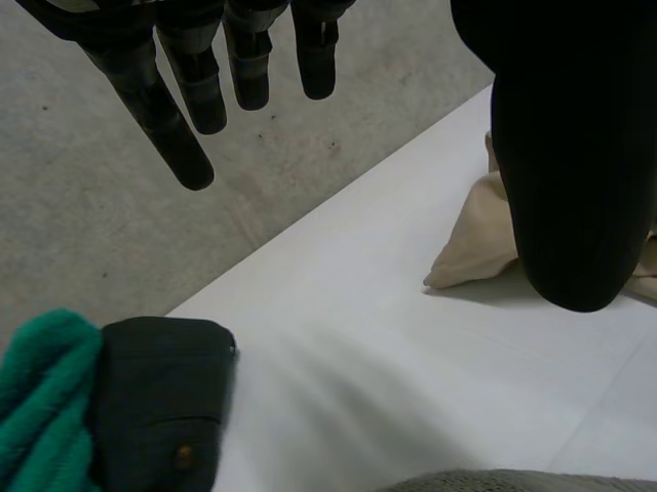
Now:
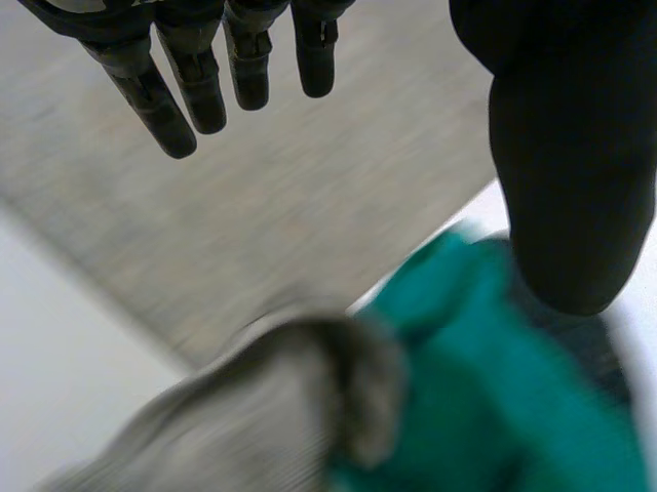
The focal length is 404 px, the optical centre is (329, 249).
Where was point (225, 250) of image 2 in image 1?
out of view
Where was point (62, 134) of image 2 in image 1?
out of view
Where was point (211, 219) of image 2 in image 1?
out of view
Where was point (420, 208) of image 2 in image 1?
[164, 280]
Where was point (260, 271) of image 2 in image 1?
out of view
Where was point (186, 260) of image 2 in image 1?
out of view
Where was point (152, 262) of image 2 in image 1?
out of view
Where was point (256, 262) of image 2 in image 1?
out of view
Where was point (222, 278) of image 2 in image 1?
out of view
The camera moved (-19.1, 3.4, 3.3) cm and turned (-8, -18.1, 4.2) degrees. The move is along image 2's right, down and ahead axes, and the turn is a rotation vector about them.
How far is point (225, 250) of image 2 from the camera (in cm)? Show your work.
Match in image 1: out of view, so can't triangulate
Depth ≈ 58.8 cm
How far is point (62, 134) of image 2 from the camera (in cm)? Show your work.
Match in image 1: out of view, so can't triangulate
Depth ≈ 52.3 cm
